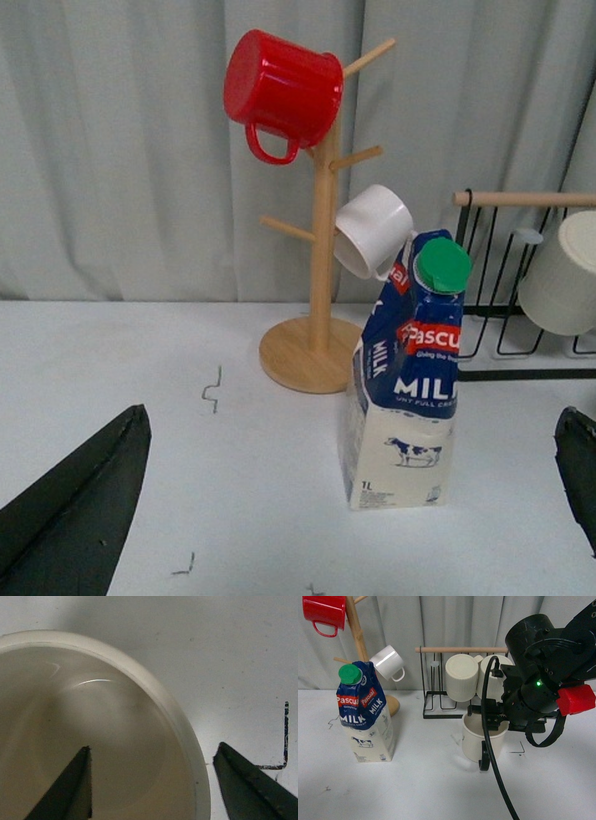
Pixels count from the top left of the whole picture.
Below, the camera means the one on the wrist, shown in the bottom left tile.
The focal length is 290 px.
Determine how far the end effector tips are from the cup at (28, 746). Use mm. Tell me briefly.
Distance from the fingertips to the cup at (28, 746): 77 mm.
